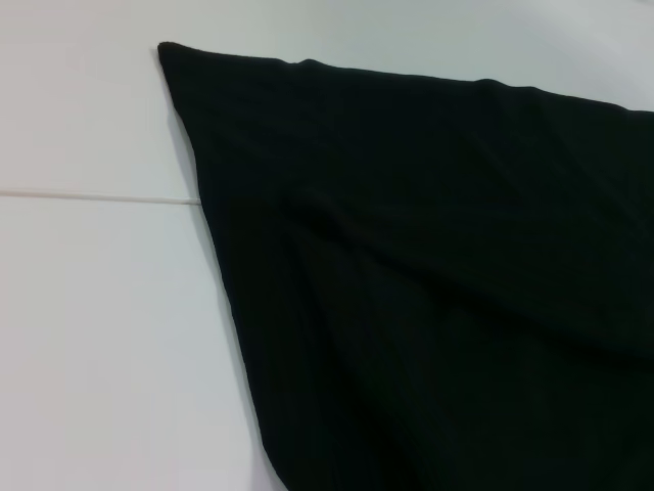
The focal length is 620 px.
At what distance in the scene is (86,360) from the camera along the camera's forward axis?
23.6 cm

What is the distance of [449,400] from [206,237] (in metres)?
0.137

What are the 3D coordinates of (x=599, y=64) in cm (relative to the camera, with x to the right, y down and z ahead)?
(31.8, -21.1, 71.8)

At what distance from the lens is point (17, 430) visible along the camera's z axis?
208 mm

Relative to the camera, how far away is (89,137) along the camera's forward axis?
340mm

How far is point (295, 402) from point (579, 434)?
0.423ft

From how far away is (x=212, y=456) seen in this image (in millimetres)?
221

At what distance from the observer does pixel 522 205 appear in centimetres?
41.2

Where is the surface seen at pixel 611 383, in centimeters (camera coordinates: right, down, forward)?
(14.3, 6.5, 30.8)

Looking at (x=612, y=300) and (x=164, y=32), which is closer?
(x=612, y=300)

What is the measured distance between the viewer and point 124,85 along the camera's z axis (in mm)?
390

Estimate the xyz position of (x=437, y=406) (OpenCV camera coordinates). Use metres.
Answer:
(0.049, 0.066, 0.261)

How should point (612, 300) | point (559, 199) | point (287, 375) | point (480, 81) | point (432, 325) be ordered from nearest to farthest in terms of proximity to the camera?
point (287, 375) < point (432, 325) < point (612, 300) < point (559, 199) < point (480, 81)

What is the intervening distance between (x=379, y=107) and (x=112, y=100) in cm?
18.8

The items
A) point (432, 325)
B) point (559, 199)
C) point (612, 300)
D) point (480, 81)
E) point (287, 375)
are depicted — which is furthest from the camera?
point (480, 81)

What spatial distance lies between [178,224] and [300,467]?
0.138 metres

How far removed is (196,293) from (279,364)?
0.170ft

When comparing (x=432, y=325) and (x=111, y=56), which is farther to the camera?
(x=111, y=56)

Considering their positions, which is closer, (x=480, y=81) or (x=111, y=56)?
(x=111, y=56)

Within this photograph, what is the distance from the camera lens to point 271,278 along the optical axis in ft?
0.955

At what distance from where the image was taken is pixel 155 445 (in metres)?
0.218

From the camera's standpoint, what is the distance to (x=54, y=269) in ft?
0.868

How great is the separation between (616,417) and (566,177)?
8.64 inches
